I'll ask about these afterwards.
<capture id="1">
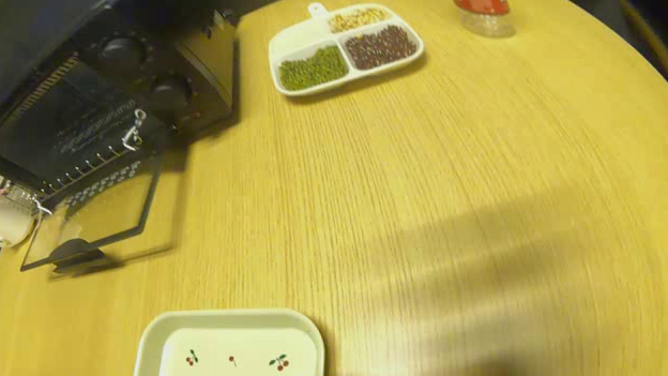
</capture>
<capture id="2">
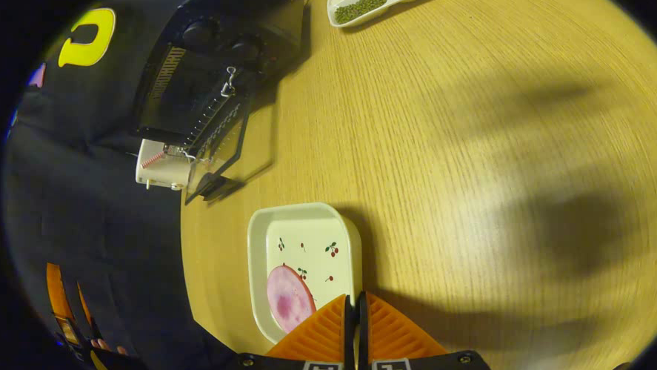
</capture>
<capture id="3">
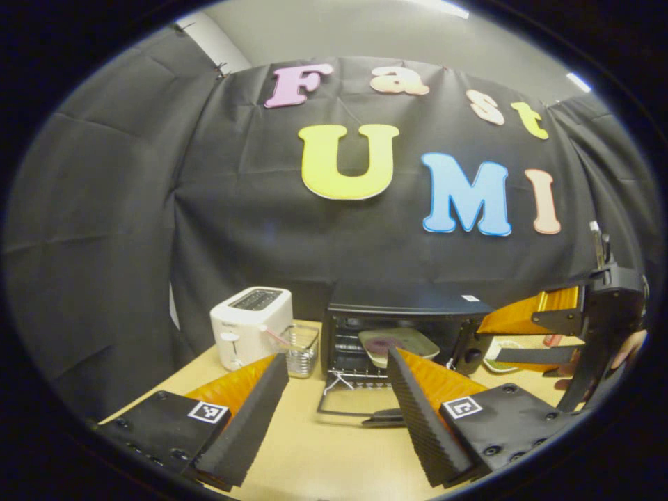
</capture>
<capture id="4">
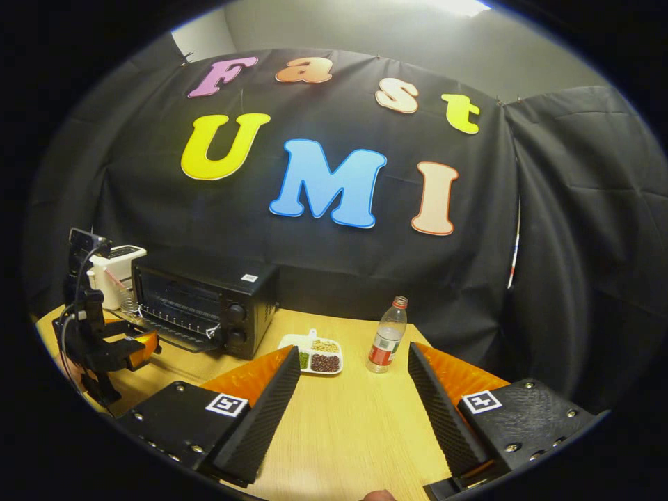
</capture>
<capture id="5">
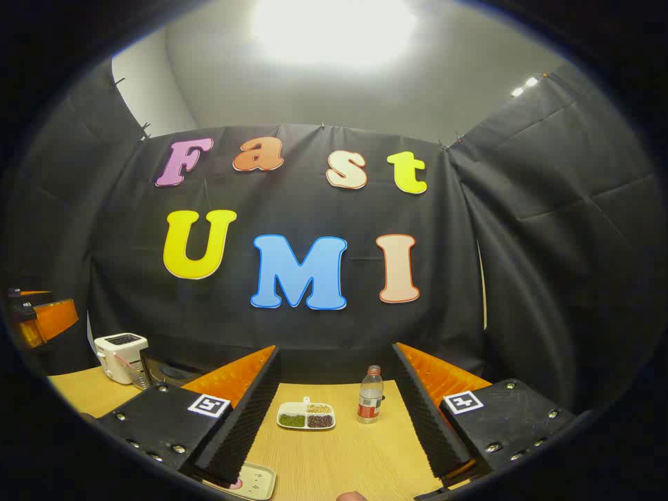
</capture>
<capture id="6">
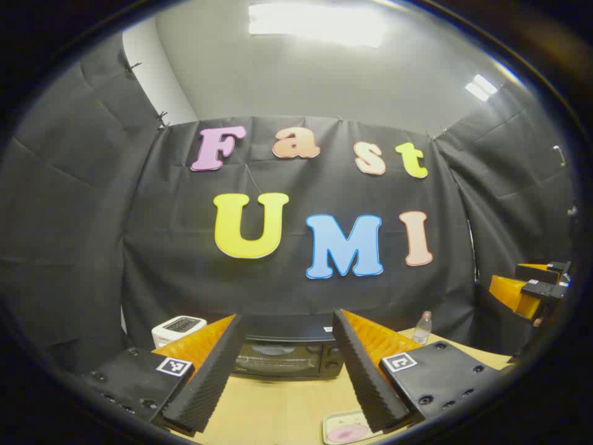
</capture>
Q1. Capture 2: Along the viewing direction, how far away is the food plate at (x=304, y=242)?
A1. approx. 19.2cm

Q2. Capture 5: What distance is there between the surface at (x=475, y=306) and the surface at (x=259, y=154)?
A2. approx. 123.7cm

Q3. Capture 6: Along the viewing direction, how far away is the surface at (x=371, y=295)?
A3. approx. 82.9cm

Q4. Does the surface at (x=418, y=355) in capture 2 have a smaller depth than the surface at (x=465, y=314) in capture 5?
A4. yes

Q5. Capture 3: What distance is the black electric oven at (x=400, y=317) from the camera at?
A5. approx. 38.0cm

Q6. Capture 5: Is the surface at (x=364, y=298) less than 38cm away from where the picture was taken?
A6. no

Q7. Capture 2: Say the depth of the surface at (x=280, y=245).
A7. approx. 21.7cm

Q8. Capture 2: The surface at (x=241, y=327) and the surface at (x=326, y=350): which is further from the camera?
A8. the surface at (x=241, y=327)

